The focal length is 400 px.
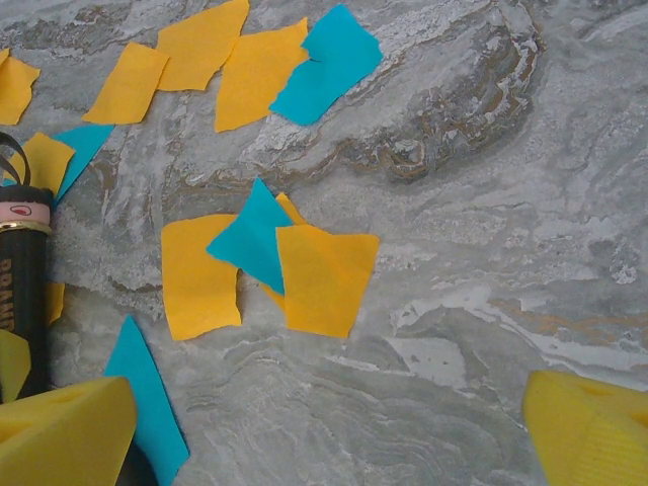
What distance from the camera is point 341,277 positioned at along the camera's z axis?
19.3 cm

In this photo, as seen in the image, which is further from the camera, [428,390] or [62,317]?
[62,317]

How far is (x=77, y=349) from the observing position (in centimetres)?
22.1

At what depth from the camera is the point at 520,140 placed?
19.0 centimetres

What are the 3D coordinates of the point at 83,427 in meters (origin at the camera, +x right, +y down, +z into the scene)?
(-0.047, 0.036, 0.076)

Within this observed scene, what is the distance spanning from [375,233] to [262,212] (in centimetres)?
6.1

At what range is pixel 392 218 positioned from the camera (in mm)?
196

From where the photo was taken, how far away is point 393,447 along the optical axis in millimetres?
170

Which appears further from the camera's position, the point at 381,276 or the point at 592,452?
the point at 381,276

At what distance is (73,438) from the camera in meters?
0.073

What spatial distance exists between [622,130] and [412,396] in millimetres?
154

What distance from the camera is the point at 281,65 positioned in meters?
0.235

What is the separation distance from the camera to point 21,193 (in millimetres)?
229

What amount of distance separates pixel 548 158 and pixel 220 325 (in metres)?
0.179

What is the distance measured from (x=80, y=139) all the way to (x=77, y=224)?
0.199 feet

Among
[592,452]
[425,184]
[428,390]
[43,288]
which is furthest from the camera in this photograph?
[43,288]

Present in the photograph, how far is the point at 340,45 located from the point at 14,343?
233 mm

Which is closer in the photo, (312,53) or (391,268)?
(391,268)

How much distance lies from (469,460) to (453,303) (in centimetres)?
6.5

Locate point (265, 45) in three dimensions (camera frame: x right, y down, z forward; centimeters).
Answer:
(-3.7, -12.2, 24.3)

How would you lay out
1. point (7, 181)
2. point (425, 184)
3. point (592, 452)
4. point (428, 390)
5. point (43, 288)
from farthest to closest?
point (7, 181) → point (43, 288) → point (425, 184) → point (428, 390) → point (592, 452)

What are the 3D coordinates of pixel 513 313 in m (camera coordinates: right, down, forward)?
(0.082, 0.031, 0.171)

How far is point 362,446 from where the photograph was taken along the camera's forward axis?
0.172m
